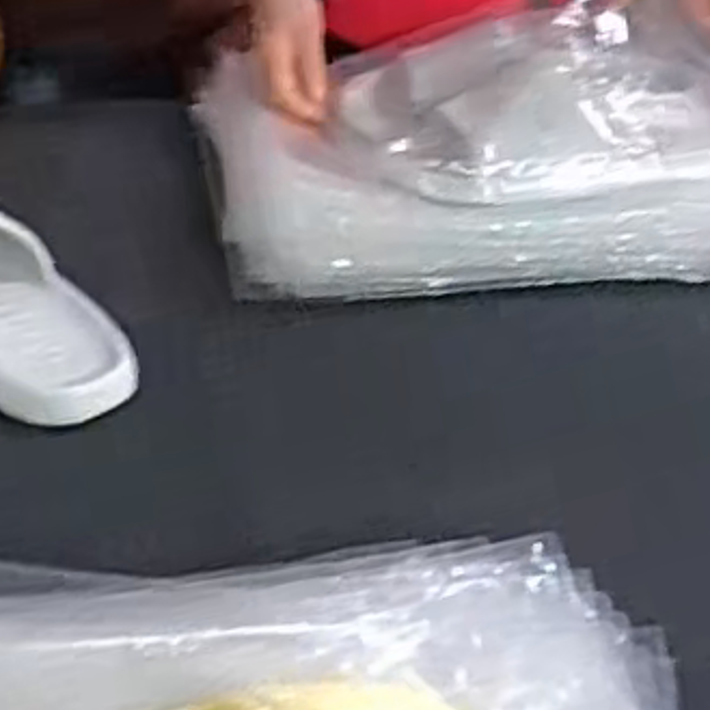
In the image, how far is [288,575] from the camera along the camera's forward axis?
59.8 cm

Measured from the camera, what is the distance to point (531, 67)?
0.906 meters

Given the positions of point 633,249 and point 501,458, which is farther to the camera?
point 501,458

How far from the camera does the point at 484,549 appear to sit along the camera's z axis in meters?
0.616

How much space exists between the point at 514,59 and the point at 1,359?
1.408 ft

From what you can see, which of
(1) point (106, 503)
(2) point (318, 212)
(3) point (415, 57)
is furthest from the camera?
(3) point (415, 57)

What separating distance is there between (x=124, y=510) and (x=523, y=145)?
37.1 cm

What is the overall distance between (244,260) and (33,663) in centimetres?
38.0

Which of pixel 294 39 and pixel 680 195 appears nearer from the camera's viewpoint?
pixel 680 195

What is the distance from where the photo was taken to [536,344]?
3.200 feet

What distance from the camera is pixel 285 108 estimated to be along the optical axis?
994 mm

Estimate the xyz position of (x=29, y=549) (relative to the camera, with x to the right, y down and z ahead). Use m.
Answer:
(-0.185, 0.110, 0.718)

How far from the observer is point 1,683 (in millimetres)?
534

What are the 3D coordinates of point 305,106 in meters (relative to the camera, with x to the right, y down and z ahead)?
(-0.039, -0.193, 0.995)

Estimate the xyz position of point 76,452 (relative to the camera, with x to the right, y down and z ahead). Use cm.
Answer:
(-16.3, 5.7, 74.2)

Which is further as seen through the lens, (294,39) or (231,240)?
(294,39)

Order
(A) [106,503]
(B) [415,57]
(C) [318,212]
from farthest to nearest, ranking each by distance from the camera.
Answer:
(B) [415,57] → (C) [318,212] → (A) [106,503]

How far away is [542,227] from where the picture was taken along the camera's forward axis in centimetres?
87.0

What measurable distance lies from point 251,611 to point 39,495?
208 mm

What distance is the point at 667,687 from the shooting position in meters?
0.556

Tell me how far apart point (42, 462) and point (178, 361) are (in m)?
0.110

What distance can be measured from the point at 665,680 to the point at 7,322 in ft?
1.465

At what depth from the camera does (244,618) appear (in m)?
0.567
